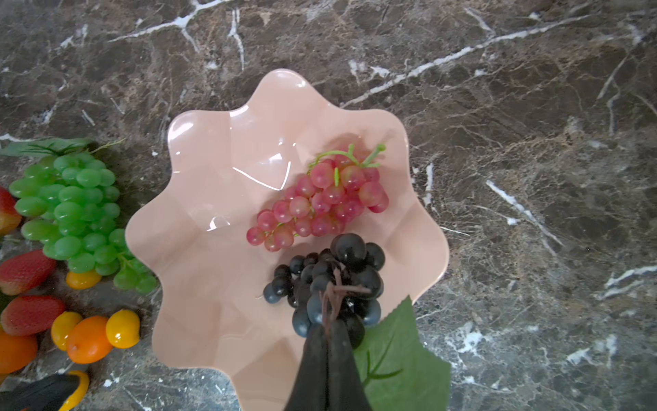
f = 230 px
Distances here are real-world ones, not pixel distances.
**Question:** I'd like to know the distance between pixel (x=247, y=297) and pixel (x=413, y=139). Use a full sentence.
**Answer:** The 3D distance between pixel (x=247, y=297) and pixel (x=413, y=139) comes to 8.7 in.

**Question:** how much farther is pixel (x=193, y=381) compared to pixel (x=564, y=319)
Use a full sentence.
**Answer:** Compared with pixel (x=564, y=319), pixel (x=193, y=381) is farther from the lens by 1.7 in.

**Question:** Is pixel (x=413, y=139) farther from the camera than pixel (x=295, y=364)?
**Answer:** yes

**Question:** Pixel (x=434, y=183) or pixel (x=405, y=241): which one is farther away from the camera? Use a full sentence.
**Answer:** In terms of distance to the camera, between pixel (x=434, y=183) and pixel (x=405, y=241) the larger belongs to pixel (x=434, y=183).

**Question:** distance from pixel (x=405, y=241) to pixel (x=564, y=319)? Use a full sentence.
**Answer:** The direct distance between pixel (x=405, y=241) and pixel (x=564, y=319) works out to 6.6 in.

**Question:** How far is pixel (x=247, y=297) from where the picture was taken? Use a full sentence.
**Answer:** Pixel (x=247, y=297) appears at a camera distance of 9.0 in.

